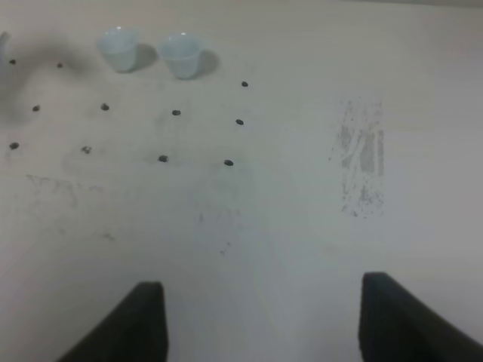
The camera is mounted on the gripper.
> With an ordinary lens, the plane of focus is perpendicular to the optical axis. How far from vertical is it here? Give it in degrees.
50
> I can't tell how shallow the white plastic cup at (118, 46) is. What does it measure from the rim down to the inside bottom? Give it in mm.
38
